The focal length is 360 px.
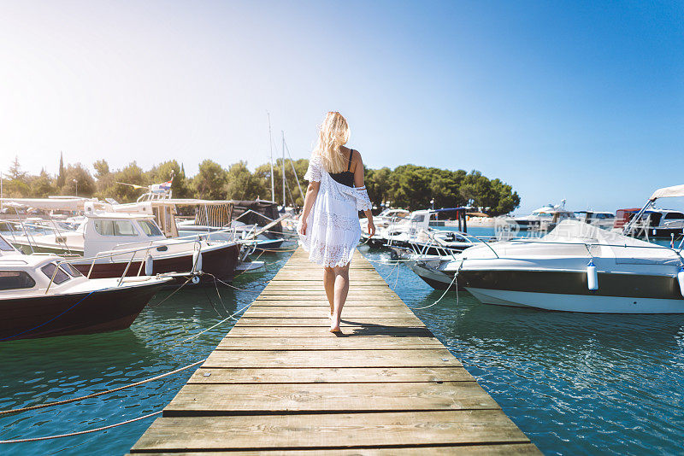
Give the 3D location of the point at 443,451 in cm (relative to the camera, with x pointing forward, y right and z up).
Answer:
(182, 52, -114)

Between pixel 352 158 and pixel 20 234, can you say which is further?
pixel 20 234

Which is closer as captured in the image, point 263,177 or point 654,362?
point 654,362

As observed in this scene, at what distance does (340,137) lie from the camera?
11.5 ft

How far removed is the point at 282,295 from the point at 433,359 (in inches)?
128

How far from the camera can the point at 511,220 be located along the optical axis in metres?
11.4

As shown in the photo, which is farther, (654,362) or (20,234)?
(20,234)

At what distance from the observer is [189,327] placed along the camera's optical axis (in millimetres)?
8352

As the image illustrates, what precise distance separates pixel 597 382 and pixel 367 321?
4136 millimetres

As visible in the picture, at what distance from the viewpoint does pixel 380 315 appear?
4516mm

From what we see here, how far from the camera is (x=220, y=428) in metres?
2.02

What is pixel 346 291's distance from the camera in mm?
3662

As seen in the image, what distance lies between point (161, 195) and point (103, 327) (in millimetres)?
9400

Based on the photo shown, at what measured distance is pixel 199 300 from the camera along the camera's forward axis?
11.2 metres

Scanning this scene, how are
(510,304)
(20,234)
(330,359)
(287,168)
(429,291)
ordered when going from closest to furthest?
(330,359), (510,304), (429,291), (20,234), (287,168)

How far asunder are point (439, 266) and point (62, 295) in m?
9.06

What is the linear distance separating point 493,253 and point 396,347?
6.65 metres

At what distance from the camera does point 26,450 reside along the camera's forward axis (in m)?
3.91

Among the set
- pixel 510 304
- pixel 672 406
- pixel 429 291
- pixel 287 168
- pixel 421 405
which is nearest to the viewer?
pixel 421 405

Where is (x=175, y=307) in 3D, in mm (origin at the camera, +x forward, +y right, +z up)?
(10164, -4747, -2282)

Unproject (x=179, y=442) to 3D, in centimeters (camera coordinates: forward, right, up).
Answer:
(187, -85, -113)

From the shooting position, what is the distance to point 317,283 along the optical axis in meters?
7.05

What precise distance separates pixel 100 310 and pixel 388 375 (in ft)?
22.5
